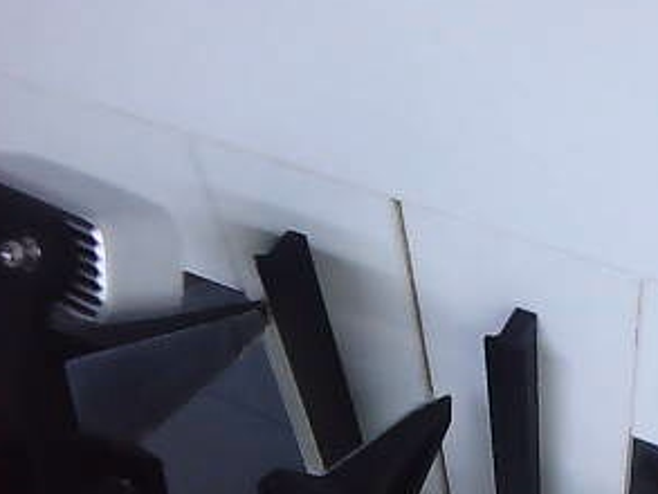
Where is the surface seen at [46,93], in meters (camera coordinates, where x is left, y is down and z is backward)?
(0.087, -0.048, -0.337)

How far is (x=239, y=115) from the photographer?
28.9 centimetres

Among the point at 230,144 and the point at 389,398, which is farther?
the point at 389,398

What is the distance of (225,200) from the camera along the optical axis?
0.325 meters

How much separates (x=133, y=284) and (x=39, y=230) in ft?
0.065

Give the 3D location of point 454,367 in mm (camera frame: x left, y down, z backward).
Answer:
(-39, 38, -319)

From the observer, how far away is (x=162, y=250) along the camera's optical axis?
214 mm

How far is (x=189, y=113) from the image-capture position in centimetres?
30.1

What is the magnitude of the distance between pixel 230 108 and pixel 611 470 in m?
0.158

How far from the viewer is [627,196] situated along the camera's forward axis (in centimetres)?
22.6

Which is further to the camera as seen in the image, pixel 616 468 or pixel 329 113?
pixel 616 468

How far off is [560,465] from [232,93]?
156 millimetres

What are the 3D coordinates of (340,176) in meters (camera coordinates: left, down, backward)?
(-0.003, -0.019, -0.282)

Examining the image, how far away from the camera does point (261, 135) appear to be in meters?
0.290

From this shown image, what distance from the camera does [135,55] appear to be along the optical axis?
0.973 ft

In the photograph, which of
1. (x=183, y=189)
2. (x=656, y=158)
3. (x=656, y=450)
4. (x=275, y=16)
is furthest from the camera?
(x=183, y=189)

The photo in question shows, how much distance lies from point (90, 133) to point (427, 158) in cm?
13.0

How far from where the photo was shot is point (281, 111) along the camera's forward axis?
277mm

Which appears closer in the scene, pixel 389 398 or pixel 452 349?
pixel 452 349

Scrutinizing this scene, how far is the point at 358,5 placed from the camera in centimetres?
23.4

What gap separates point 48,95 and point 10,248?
14.4 centimetres

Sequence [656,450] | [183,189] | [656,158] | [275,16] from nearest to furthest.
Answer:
1. [656,158]
2. [275,16]
3. [656,450]
4. [183,189]

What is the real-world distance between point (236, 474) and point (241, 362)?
99mm
